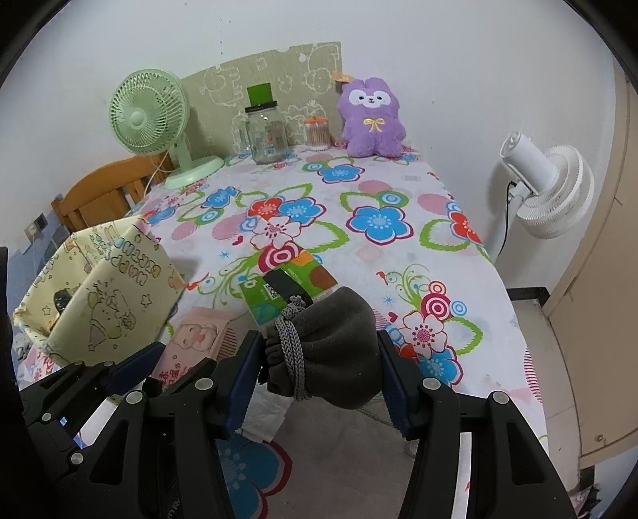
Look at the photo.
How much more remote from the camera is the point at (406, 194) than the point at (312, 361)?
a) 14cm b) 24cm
b
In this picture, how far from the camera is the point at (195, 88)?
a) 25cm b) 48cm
b
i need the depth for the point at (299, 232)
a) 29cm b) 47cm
a
